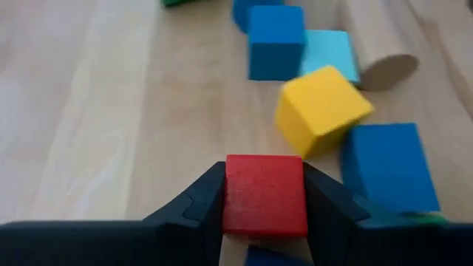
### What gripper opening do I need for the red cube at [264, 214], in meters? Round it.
about 0.03 m

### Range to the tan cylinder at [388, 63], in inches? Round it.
about 5 in

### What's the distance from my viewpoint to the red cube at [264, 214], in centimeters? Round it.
about 8 cm

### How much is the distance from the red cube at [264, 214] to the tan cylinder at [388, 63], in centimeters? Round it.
about 10 cm

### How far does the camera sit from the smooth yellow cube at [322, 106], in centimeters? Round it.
about 10 cm

